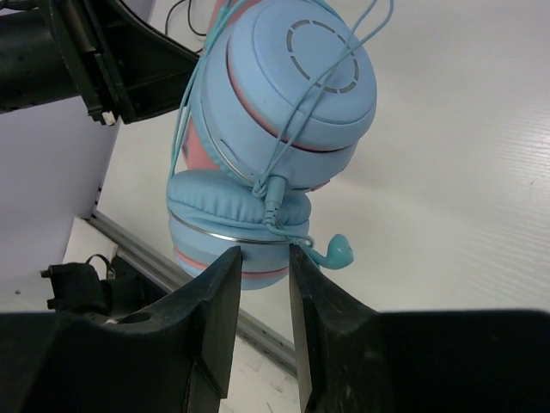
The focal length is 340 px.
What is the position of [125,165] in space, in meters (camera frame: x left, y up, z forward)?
(0.289, 0.083, 0.644)

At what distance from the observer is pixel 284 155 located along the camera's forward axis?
0.443ft

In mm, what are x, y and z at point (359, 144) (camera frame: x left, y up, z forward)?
(-90, 71, 370)

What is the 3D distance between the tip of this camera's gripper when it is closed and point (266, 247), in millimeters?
9

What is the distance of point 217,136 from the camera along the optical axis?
0.14m

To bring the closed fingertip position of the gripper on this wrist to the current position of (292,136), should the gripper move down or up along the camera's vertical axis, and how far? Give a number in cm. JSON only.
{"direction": "up", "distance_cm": 4.7}

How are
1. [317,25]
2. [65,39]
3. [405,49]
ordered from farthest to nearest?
[405,49]
[65,39]
[317,25]

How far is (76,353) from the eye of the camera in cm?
3.5

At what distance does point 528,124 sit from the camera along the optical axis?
282 mm

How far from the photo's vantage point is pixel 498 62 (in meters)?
0.30

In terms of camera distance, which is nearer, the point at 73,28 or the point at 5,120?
the point at 73,28

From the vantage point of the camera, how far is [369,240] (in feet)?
1.15

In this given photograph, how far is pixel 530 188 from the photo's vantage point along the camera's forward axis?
276 millimetres

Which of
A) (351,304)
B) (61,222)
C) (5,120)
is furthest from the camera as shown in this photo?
(61,222)

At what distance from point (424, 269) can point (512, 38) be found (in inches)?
8.65

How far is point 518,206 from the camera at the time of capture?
27.9cm

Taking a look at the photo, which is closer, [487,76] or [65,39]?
[65,39]

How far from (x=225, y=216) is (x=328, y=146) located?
5.5 centimetres

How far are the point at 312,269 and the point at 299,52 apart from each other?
8.1 centimetres

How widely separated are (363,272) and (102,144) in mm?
628

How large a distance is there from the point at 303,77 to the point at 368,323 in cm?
11.0

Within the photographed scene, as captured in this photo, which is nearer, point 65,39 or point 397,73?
point 65,39

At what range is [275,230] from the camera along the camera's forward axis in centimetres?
14.9

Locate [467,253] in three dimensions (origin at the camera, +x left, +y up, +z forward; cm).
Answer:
(-16.8, -3.9, 29.7)

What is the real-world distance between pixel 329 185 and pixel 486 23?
0.21 metres

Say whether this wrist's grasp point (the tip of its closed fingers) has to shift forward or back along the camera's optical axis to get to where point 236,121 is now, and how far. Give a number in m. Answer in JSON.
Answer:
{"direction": "back", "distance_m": 0.019}

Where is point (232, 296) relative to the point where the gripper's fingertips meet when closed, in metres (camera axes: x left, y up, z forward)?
(0.010, -0.011, -0.032)
